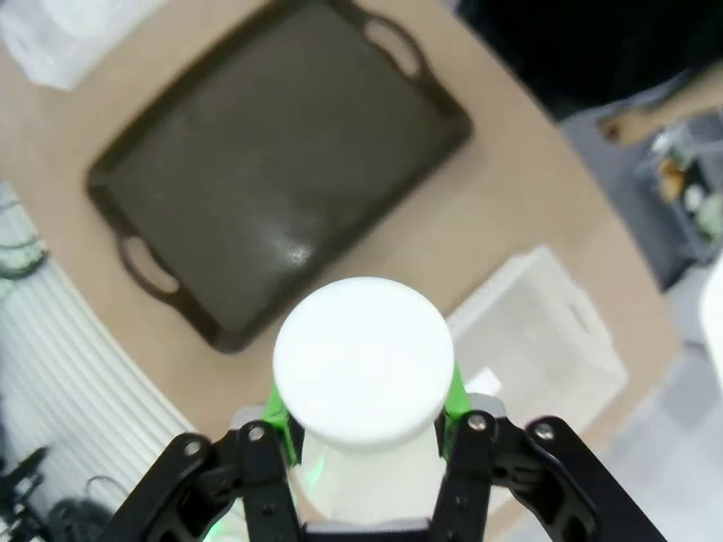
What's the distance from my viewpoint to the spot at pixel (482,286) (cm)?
47.4

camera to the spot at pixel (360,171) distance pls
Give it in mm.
448

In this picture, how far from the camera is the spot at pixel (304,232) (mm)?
449

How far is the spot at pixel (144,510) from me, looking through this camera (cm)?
7.6

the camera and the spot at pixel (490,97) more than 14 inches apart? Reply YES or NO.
YES

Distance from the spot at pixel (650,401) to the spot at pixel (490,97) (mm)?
1287

